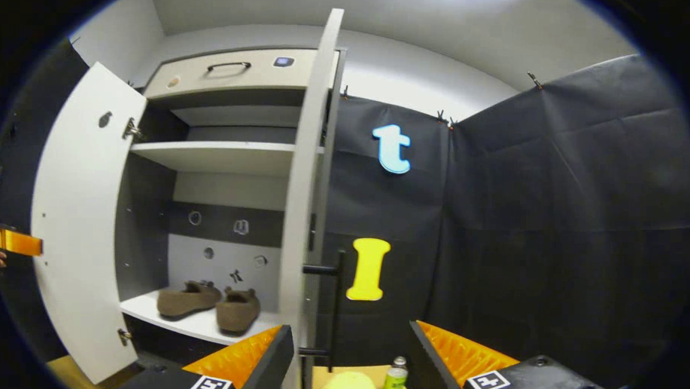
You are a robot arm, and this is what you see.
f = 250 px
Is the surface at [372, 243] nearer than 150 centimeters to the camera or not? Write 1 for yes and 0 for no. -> 1
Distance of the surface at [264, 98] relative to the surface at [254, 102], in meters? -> 0.041 meters
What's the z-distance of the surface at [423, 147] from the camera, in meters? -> 1.146 meters
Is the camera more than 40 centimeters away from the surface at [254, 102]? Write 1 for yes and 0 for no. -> 1
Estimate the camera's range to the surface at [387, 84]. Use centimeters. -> 125.8 centimeters
